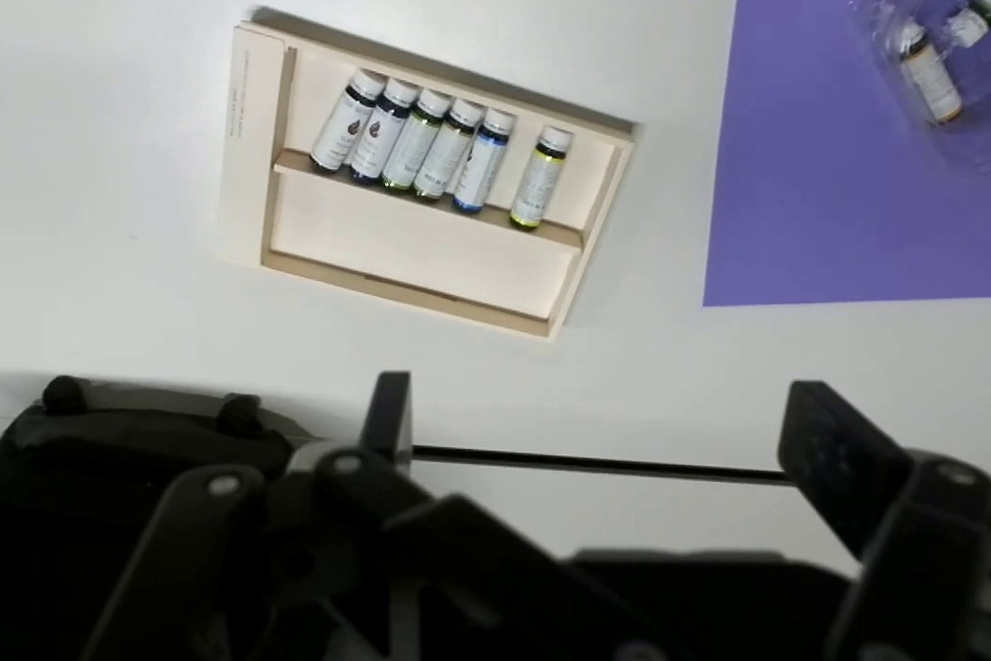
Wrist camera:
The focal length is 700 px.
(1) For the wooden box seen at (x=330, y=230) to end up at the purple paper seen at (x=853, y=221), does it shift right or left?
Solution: Right.
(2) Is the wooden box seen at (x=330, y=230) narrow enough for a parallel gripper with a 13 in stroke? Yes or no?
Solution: Yes.
